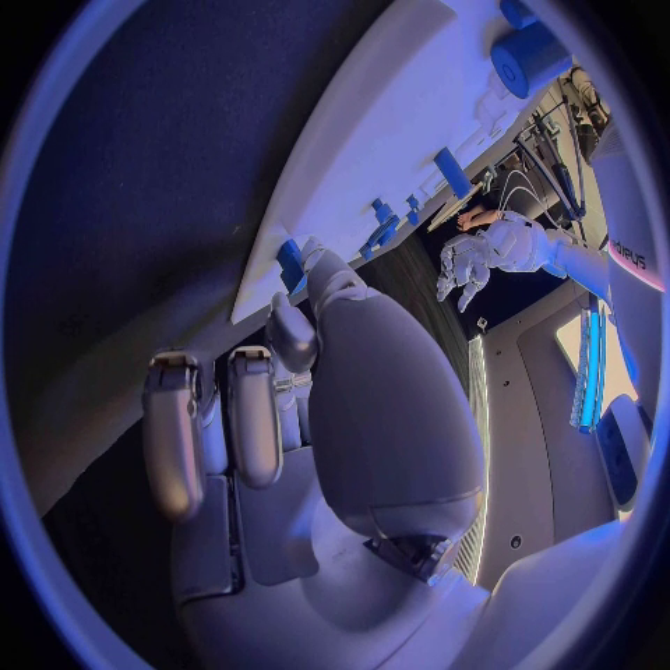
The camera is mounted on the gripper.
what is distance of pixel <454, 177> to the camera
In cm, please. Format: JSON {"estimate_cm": 11.6}
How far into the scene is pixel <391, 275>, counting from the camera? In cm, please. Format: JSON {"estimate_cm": 123.9}
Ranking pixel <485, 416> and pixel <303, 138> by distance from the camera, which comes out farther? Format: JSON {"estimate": "pixel <485, 416>"}
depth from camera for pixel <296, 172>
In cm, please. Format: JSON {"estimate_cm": 7.1}
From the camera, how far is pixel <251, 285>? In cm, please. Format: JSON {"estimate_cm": 14.2}
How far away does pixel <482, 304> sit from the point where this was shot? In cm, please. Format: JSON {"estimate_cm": 252.3}
